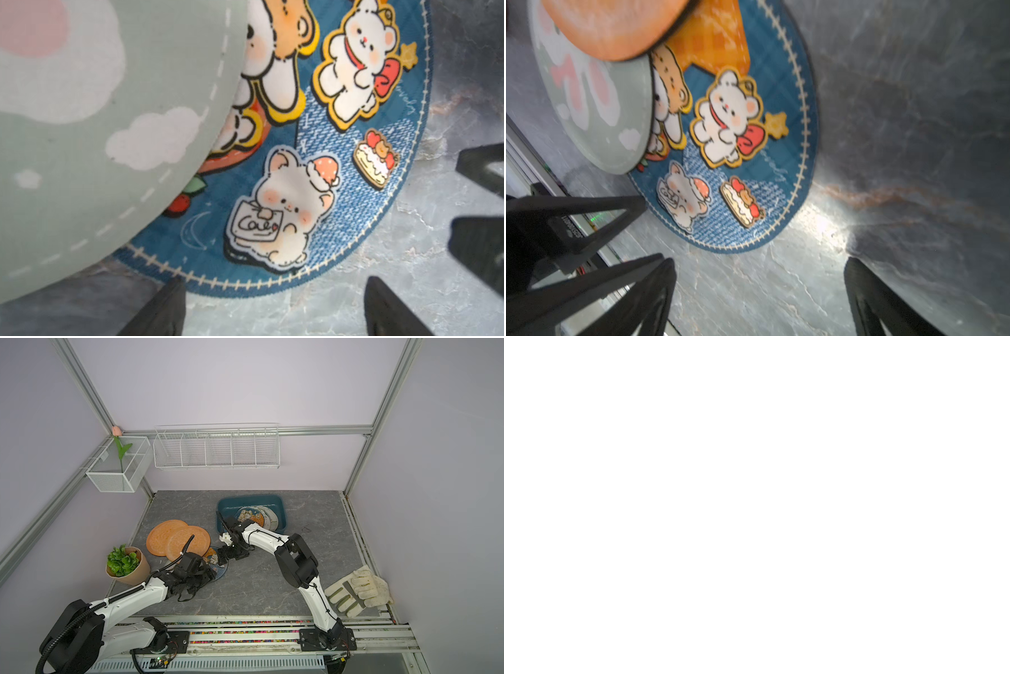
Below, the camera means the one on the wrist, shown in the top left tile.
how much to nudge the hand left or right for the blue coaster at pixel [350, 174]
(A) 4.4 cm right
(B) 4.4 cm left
(A) 4.4 cm right
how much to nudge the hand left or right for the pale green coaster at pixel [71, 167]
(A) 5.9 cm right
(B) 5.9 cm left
(B) 5.9 cm left
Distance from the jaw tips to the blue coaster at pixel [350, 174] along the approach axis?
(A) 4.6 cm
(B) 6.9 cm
(A) 4.6 cm
